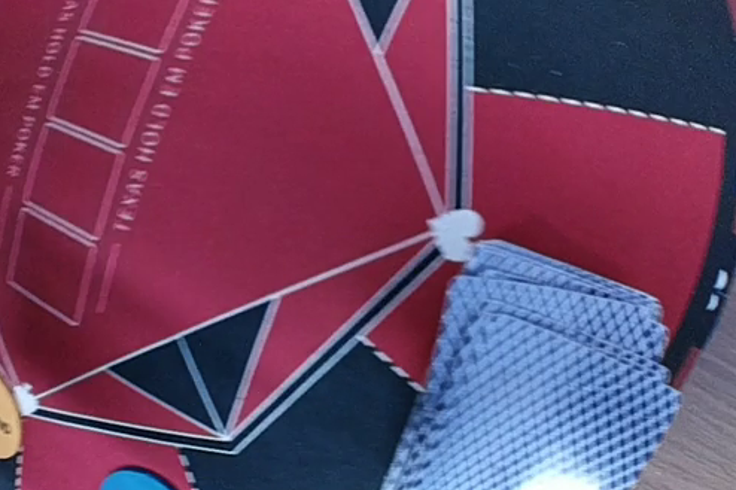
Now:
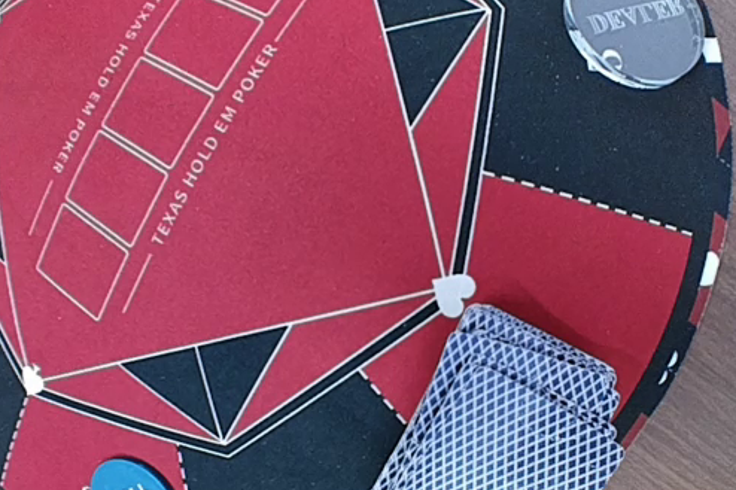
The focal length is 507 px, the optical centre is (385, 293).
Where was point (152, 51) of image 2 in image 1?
[89, 28]
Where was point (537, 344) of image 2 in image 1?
[560, 279]
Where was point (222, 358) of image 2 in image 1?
[210, 345]
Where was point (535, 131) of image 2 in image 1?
[523, 34]
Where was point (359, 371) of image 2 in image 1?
[361, 338]
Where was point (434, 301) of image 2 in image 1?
[434, 245]
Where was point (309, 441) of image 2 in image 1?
[317, 425]
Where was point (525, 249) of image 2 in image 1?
[532, 170]
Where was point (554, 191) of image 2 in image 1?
[557, 99]
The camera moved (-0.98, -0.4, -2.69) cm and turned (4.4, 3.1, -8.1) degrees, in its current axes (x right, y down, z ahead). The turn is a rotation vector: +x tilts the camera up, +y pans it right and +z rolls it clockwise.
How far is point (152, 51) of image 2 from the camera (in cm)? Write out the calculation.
Same point in image 1: (89, 28)
Lens distortion: too large to triangulate
Estimated depth ~ 18.8 cm
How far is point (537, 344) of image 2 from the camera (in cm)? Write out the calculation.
Same point in image 1: (560, 279)
Lens distortion: too large to triangulate
Estimated depth ~ 16.5 cm
